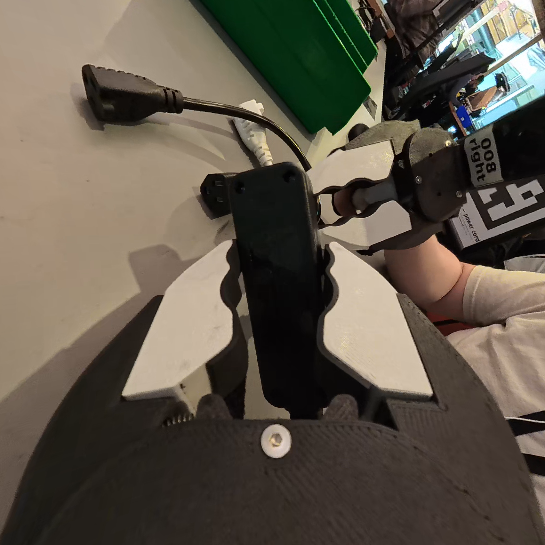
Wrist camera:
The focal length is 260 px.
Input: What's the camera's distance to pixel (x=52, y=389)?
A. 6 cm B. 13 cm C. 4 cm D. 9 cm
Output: B.
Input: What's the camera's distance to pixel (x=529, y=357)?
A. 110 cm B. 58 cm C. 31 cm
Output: C.
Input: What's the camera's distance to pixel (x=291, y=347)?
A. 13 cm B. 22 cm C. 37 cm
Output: A.
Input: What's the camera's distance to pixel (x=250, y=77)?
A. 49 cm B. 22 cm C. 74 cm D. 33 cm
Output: D.
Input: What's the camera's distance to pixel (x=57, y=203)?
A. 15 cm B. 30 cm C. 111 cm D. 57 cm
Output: A.
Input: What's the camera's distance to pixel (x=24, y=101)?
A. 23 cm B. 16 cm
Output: B.
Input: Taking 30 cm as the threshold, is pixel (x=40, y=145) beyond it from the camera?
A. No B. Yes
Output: A.
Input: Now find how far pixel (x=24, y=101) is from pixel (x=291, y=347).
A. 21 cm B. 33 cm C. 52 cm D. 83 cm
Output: A.
